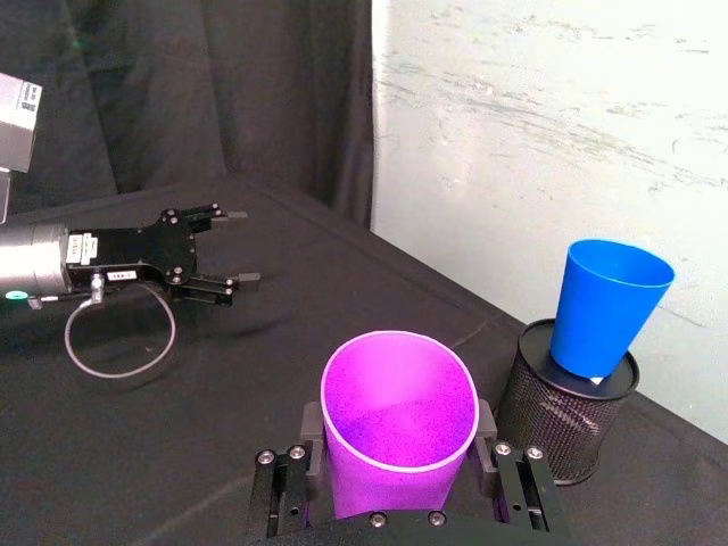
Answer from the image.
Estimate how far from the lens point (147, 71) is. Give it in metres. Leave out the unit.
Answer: 0.704
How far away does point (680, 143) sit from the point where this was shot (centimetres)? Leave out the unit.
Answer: 56.3
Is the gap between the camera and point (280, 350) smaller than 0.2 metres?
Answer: No
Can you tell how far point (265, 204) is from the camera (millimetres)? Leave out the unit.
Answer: 753
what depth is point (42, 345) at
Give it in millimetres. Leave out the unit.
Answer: 438
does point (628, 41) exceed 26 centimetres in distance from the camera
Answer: Yes
